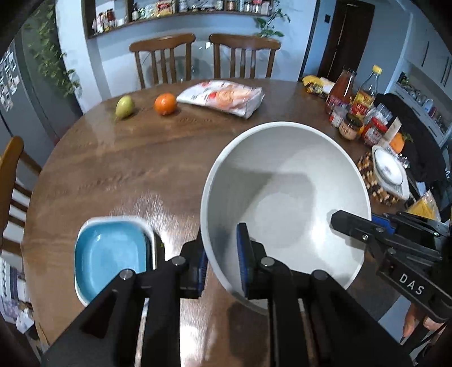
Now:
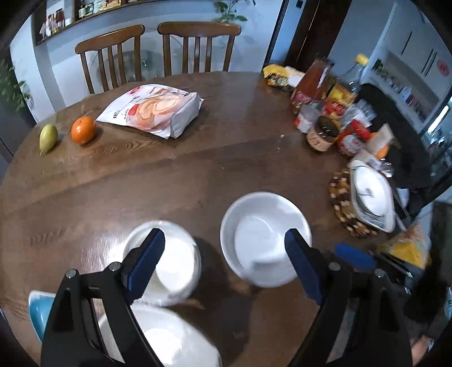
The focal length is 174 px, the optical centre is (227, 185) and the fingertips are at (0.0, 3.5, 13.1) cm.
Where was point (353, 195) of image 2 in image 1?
[375, 169]
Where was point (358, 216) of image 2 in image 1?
[380, 183]
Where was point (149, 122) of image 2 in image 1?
[228, 103]
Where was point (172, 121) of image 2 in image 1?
[247, 104]
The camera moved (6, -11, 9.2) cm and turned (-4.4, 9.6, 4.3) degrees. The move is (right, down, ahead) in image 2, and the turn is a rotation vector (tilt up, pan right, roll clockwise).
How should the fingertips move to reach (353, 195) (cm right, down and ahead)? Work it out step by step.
In image 1: (375, 169)
Lens distortion: too large to triangulate
Estimated depth ≈ 25.2 cm
Right of the camera ≈ 22.8 cm
Down from the camera ≈ 1.9 cm
From the fingertips = (right, down, depth) - fingertips = (22.8, 1.9, 25.2) - (0.0, 3.5, 13.1) = (22.8, -1.6, 12.1) cm
Between the fingers? no
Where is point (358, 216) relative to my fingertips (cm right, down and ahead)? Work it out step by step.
In image 1: (380, 183)
Lens distortion: too large to triangulate
Estimated depth ≈ 24.0 cm
Right of the camera ≈ 23.4 cm
Down from the camera ≈ 5.7 cm
From the fingertips = (right, down, depth) - fingertips = (23.4, 5.7, 24.0) - (0.0, 3.5, 13.1) = (23.4, 2.2, 10.9) cm
Between the fingers? no
